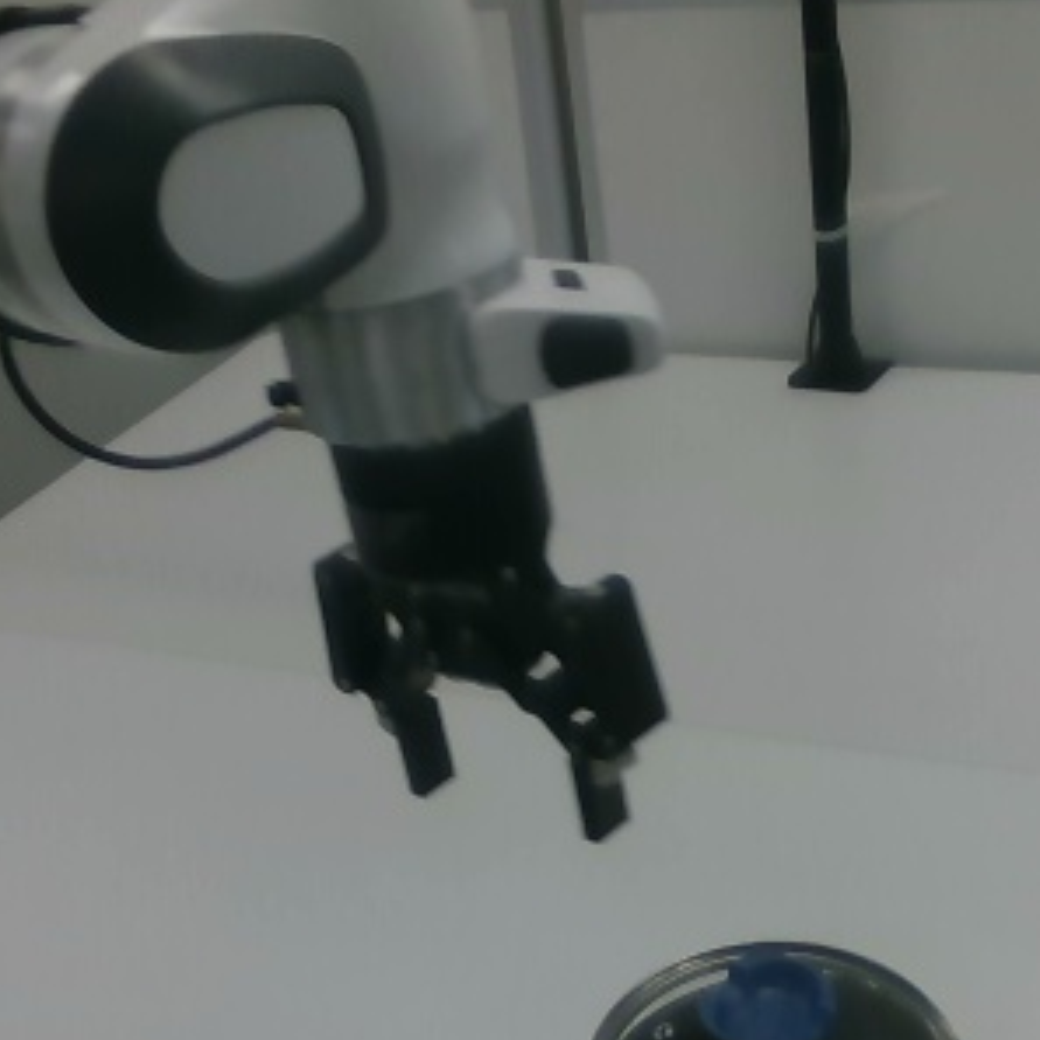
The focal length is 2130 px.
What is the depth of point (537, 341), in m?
0.71
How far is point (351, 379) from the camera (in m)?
0.71
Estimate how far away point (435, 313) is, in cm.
69.7
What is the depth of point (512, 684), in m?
0.77
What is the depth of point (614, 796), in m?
0.79
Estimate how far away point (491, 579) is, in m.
0.76
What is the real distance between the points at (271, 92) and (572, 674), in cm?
24.3
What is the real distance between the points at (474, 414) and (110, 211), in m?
0.15
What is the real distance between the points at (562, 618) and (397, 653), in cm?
8.9
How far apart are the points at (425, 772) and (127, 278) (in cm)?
28.4
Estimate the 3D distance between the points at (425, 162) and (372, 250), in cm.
3.2
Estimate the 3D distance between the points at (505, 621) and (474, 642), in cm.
1.4
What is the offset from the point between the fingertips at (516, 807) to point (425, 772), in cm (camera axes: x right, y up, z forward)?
-3.7, 1.4, 2.0
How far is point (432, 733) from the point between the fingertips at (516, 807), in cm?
4.9
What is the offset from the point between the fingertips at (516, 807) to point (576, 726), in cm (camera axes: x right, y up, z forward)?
2.2, 2.9, -6.4
